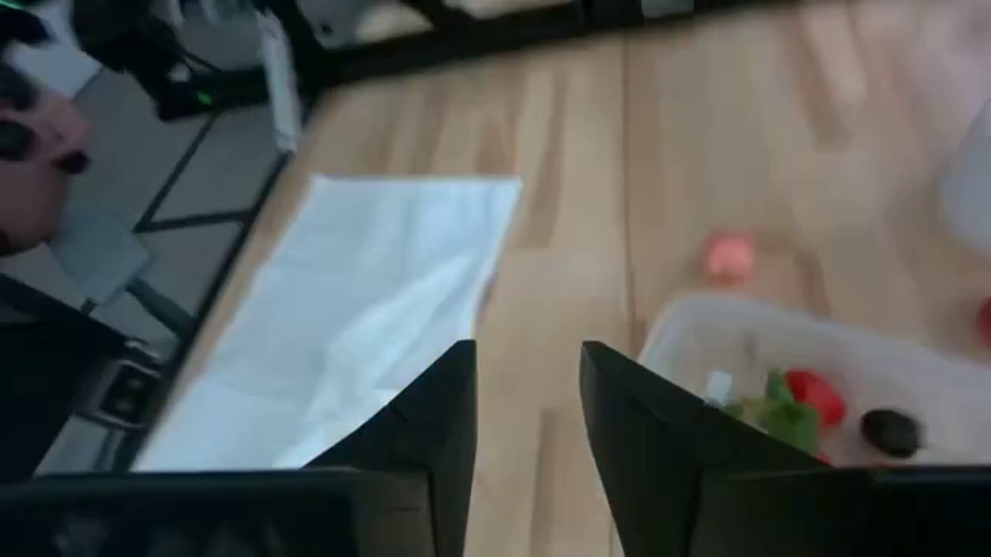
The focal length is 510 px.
### How far is the dark berry from my fingertips?
(A) 7.4 centimeters (B) 4.1 centimeters (C) 13.2 centimeters (D) 23.6 centimeters
D

